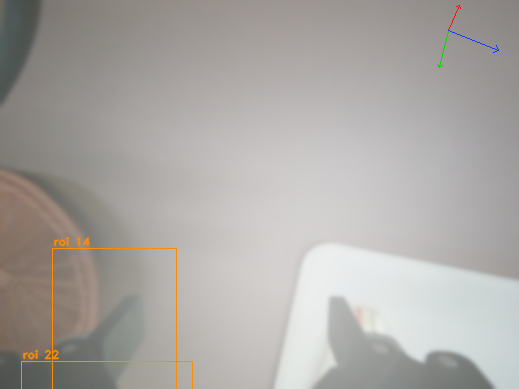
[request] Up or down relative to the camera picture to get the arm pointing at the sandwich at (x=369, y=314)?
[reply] The gripper should go down.
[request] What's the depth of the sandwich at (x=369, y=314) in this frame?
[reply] That's 15.5 in.
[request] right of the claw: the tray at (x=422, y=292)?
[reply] Yes
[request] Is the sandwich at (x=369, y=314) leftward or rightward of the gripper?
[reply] right
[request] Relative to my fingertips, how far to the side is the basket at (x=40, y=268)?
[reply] Best guess: 10.3 in to the left.
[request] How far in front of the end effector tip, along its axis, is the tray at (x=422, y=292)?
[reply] About 8.2 in along the axis.
